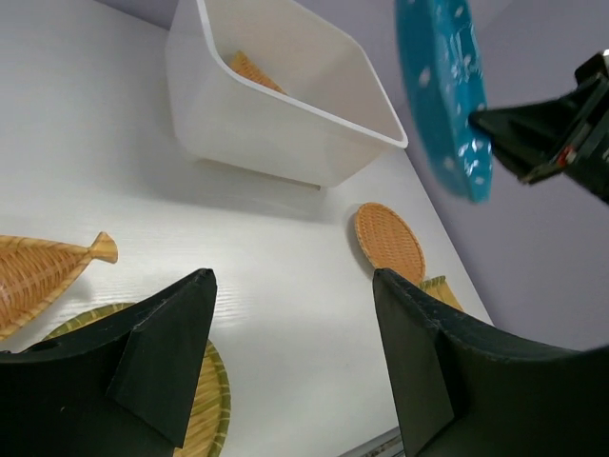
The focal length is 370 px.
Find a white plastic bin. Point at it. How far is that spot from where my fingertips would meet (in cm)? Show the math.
Where the fingertips would meet: pixel (292, 274), depth ≈ 14.9 cm
White plastic bin: pixel (316, 137), depth ≈ 50.6 cm
Ahead = object depth − fingertip depth = 50.6 − 14.9 = 35.7 cm
Right of the fingertips ≈ 1.8 cm
Down from the fingertips ≈ -14.7 cm
Total distance = √(ahead² + right² + down²) = √(35.7² + 1.8² + (-14.7)²) = 38.6 cm
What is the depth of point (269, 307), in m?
0.471
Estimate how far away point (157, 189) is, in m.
0.455
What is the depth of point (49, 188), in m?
0.376
